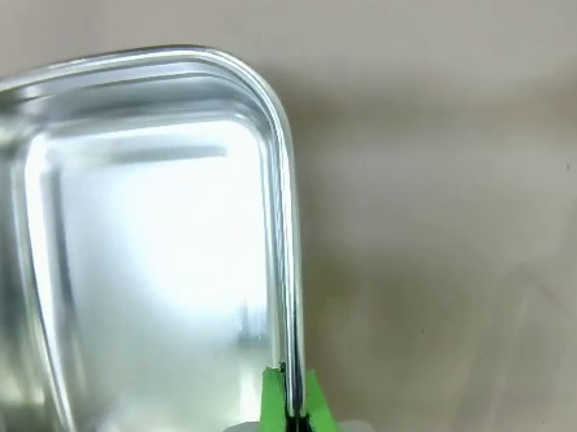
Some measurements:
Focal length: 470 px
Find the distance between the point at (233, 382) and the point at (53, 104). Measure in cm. about 13.4 cm
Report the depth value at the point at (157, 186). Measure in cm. about 17.7 cm
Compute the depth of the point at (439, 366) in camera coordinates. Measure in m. about 0.178 m
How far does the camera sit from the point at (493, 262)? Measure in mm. about 172 mm
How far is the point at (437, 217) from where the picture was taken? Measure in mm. about 171 mm
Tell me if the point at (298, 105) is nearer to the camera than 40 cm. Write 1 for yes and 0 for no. 1
